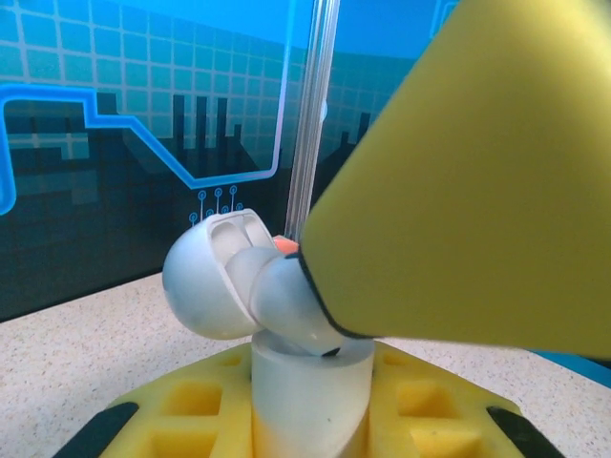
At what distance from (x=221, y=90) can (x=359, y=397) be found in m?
0.650

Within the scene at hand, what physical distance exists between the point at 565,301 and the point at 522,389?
1.872ft

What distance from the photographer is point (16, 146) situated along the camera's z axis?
436mm

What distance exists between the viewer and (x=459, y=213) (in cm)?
3.4

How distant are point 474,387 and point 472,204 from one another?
0.161ft

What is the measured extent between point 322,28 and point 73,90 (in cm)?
47.4

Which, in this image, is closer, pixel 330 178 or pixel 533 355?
pixel 533 355

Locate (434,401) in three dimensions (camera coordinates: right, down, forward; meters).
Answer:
(0.024, 0.032, 0.068)

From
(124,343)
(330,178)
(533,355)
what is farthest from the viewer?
(330,178)

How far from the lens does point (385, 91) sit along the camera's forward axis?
707 millimetres

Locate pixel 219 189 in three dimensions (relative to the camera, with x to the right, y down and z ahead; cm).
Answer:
(-16.2, -7.3, 69.9)

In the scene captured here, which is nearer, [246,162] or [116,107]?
[116,107]

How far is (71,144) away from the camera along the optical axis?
1.577 ft

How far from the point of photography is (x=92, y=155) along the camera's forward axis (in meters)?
0.504

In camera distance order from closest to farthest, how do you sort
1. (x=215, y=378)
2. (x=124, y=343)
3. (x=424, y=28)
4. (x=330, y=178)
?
1. (x=215, y=378)
2. (x=124, y=343)
3. (x=424, y=28)
4. (x=330, y=178)

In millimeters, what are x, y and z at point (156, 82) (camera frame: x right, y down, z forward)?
(-219, -214, 541)

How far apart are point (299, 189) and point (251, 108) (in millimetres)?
226

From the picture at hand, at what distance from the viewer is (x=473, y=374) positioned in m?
0.504

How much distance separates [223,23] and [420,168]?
664mm

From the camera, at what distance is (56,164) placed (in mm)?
475

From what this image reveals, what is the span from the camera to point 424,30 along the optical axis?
2.102 feet

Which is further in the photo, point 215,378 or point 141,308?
point 141,308

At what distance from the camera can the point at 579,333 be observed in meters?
0.028
